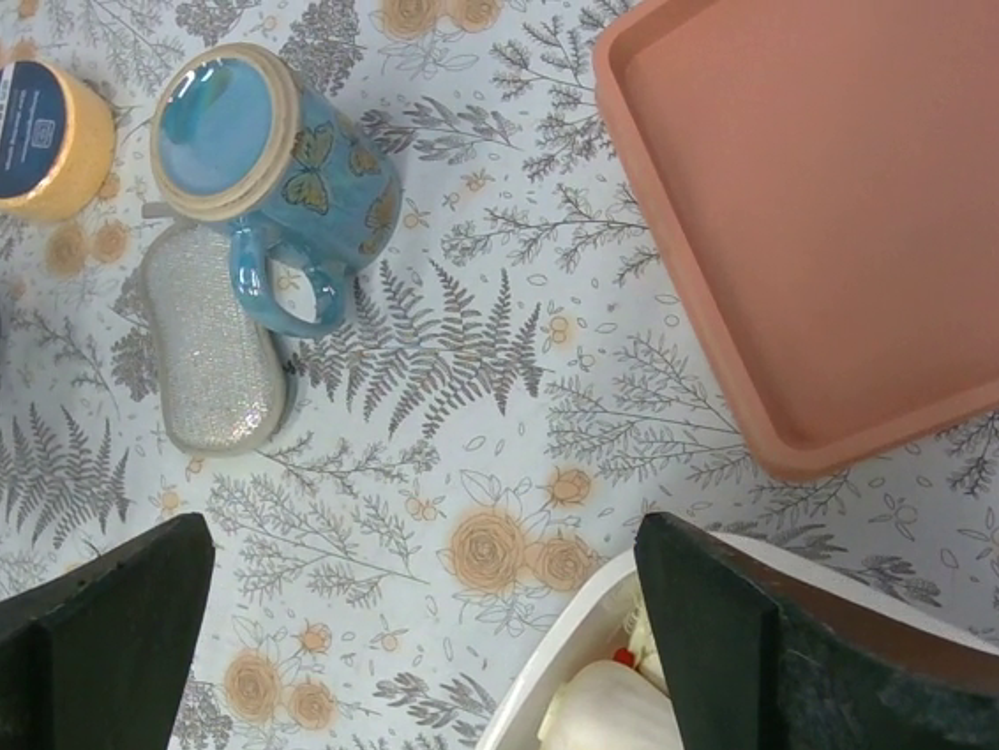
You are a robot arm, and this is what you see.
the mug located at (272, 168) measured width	8.1cm.
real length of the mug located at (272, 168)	13.0cm.
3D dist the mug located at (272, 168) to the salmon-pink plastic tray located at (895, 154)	27.2cm.
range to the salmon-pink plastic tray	32.8cm.
